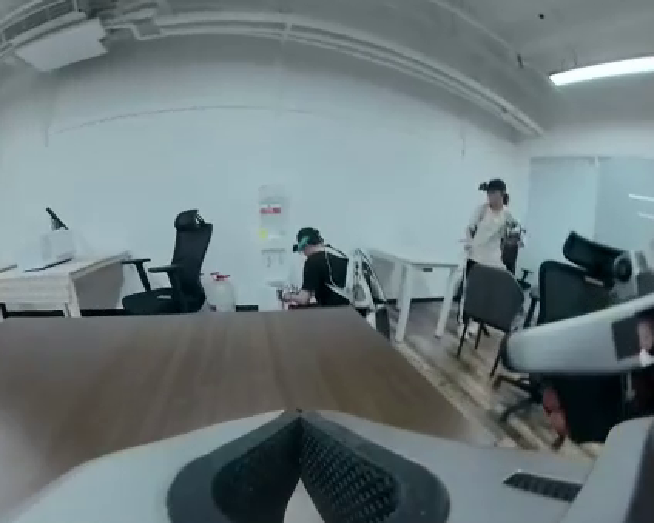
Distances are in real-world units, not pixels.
> Report the point-to-point distance between pixel (250, 110) and pixel (107, 179).
1.59 meters.
> Is pixel (374, 366) more than 0.17 meters from where the picture was taken? Return a boolean.
True
> Tell me how far into the scene pixel (107, 179) sits, measured from the camera.
1.70 meters.
> Work out how far pixel (250, 110) is from the camera's viewpoint.
2.09 meters.
> Between pixel (227, 315) and pixel (127, 176), which is further from where the shot was taken?
Pixel (127, 176).
> Which is closest to the camera between pixel (485, 406) and pixel (142, 411)?
Pixel (142, 411).
